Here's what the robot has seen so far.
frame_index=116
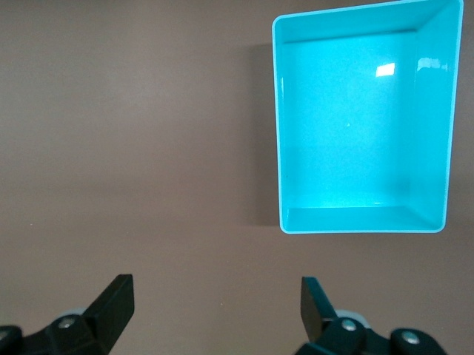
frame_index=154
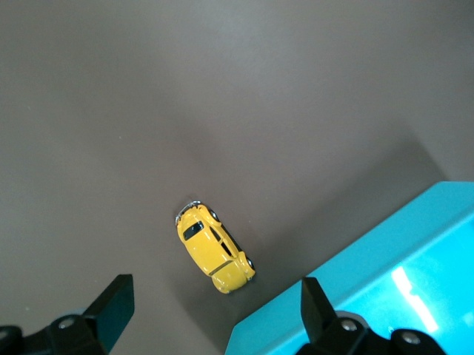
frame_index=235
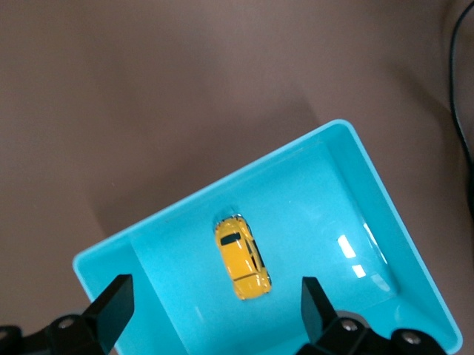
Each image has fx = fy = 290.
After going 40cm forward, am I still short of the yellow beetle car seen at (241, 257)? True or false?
False

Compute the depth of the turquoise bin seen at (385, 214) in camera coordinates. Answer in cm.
27.7cm

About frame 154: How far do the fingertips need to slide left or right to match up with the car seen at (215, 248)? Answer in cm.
Left: 1.2cm

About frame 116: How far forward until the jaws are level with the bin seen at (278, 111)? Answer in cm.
27.0cm

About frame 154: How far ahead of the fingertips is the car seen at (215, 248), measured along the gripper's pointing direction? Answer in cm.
13.9cm

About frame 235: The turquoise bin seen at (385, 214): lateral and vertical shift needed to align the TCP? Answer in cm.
Right: 15.4cm / up: 1.1cm

